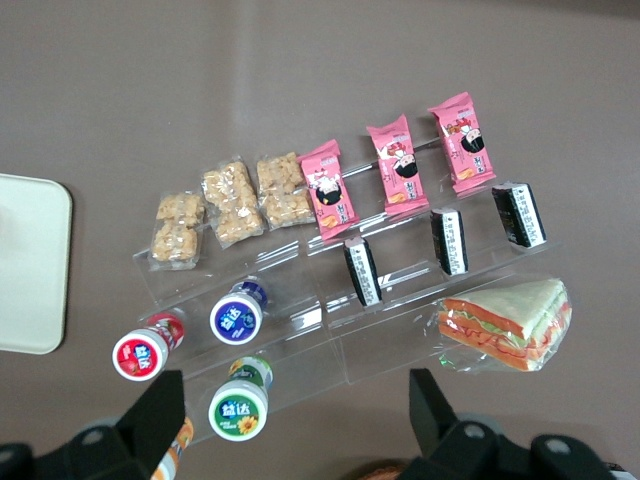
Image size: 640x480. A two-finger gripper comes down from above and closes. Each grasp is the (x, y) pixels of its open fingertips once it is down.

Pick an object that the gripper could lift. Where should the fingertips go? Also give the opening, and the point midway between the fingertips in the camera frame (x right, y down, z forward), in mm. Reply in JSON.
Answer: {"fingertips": [[430, 162], [485, 135]], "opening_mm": 86, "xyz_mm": [186, -129, 538]}

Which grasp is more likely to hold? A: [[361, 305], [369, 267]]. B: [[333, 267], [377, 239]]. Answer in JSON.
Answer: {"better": "B", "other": "finger_hits_object"}

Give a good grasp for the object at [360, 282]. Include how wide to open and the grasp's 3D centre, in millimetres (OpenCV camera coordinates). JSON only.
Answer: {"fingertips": [[341, 277], [381, 266]], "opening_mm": 51, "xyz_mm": [46, 38, 474]}

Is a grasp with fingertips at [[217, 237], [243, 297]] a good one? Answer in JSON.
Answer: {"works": false, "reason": "finger_hits_object"}

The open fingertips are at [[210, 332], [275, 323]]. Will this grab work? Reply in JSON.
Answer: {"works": true}

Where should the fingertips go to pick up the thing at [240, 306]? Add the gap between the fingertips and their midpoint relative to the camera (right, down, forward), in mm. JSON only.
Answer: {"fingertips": [[213, 294], [268, 329]], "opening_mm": 76, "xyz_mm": [-98, 84, 452]}

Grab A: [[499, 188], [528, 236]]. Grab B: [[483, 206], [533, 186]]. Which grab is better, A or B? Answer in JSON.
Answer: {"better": "B", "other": "too_narrow"}

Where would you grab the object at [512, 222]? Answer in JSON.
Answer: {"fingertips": [[491, 230], [537, 194]]}

